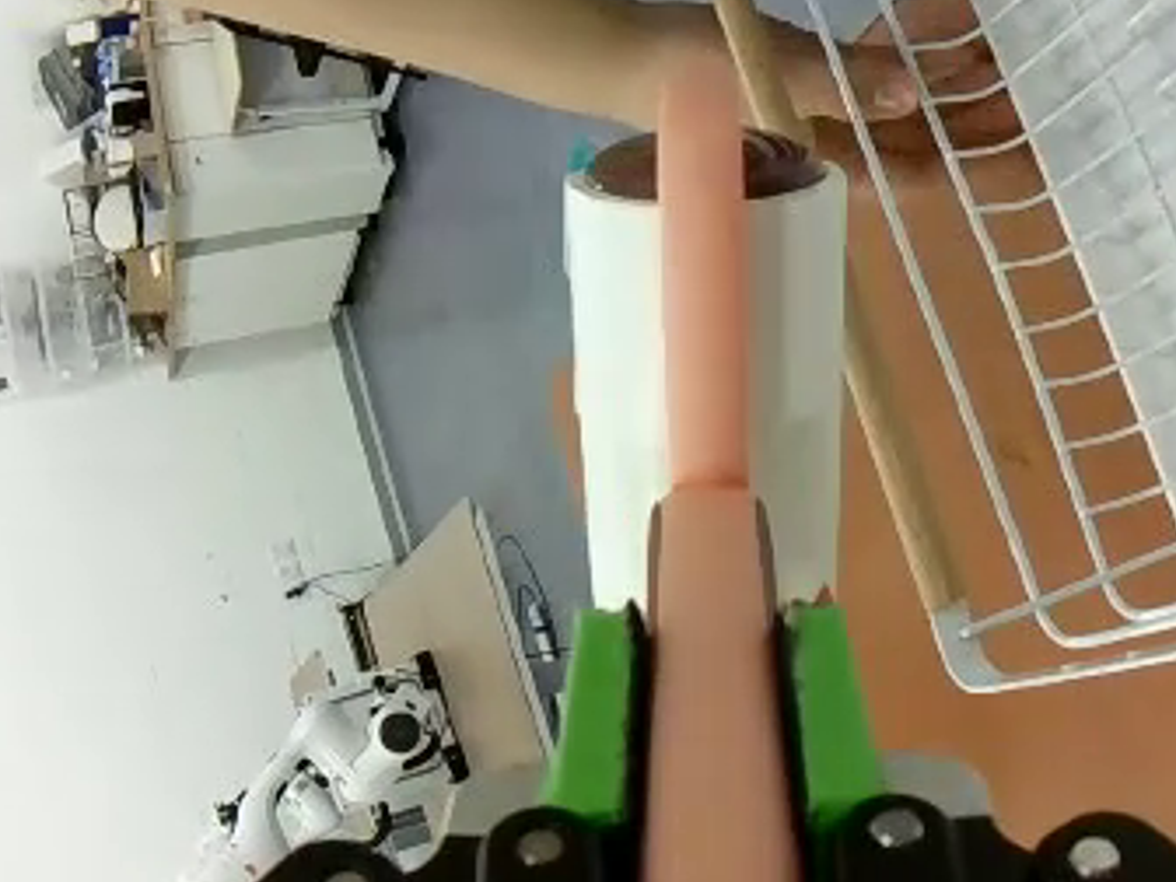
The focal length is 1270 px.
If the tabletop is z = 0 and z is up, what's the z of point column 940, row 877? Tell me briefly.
Relative to the tabletop, the height of point column 940, row 877 is 0.322 m.
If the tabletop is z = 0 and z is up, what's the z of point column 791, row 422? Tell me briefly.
Relative to the tabletop, the height of point column 791, row 422 is 0.276 m.
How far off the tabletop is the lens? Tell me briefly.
The lens's height over the tabletop is 0.382 m.
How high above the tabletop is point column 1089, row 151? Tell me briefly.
Measured up from the tabletop, point column 1089, row 151 is at 0.000 m.
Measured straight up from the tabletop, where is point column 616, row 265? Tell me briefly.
Point column 616, row 265 is 0.300 m above the tabletop.
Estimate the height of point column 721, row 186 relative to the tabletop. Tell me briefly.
Point column 721, row 186 is 0.292 m above the tabletop.
